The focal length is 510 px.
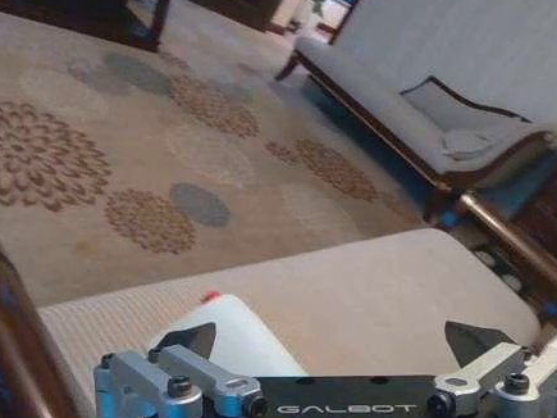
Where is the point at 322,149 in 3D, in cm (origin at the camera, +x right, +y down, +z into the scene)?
(26.0, -34.8, 298.7)

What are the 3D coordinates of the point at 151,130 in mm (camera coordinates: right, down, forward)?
(-517, -321, 2112)

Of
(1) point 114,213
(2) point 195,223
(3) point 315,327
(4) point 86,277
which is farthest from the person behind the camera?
(2) point 195,223

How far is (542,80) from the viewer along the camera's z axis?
3.201 meters

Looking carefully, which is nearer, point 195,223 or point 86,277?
point 86,277

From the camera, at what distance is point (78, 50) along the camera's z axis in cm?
231.8

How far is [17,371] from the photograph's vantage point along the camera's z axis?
41.0 cm

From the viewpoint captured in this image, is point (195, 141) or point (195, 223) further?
point (195, 141)

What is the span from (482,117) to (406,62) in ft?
2.459

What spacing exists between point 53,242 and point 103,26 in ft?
4.954

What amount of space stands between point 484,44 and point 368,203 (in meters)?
1.587

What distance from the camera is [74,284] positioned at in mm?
1287

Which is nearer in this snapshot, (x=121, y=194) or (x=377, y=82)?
(x=121, y=194)

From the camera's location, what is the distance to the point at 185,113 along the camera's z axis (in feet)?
7.860

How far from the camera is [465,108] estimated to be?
11.184 feet

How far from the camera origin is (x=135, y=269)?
143.4 centimetres

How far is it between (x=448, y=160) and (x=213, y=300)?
248.9 centimetres

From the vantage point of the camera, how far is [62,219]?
1439mm

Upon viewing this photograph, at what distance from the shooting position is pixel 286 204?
222.2cm

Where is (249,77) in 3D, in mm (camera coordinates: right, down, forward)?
(-187, -848, 3315)

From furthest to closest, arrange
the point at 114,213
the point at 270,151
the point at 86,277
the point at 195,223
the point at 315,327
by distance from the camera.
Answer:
the point at 270,151 → the point at 195,223 → the point at 114,213 → the point at 86,277 → the point at 315,327

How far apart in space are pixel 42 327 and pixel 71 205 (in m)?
1.112

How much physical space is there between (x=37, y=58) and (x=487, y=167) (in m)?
2.269
